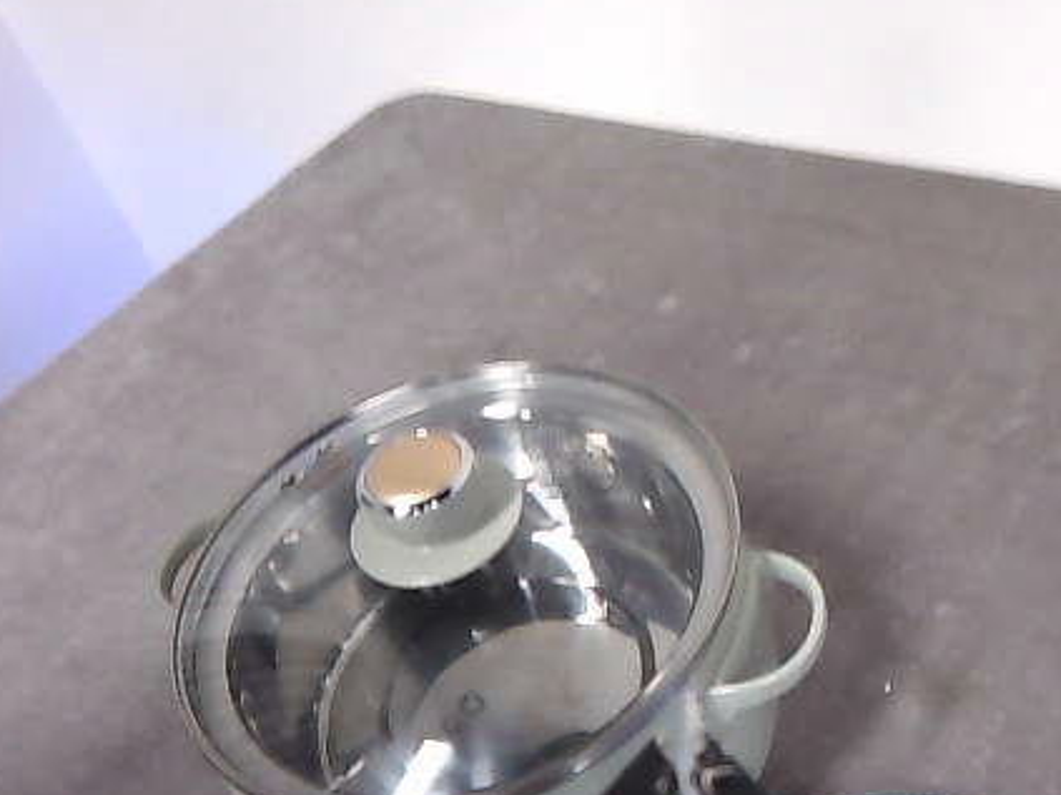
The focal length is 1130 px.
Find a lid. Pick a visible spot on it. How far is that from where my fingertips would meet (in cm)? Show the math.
Where the fingertips would meet: at (684, 763), depth ~ 13.4 cm
Lid: at (417, 618), depth ~ 57.5 cm
Forward = object depth - fingertip depth = 57.5 - 13.4 = 44.1 cm
Right of the fingertips ~ -13.6 cm
Down from the fingertips ~ 1.1 cm
Total distance = sqrt(forward**2 + right**2 + down**2) = sqrt(44.1**2 + (-13.6)**2 + 1.1**2) = 46.2 cm
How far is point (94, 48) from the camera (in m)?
1.330
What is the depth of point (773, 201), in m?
0.847
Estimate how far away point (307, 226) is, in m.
0.941
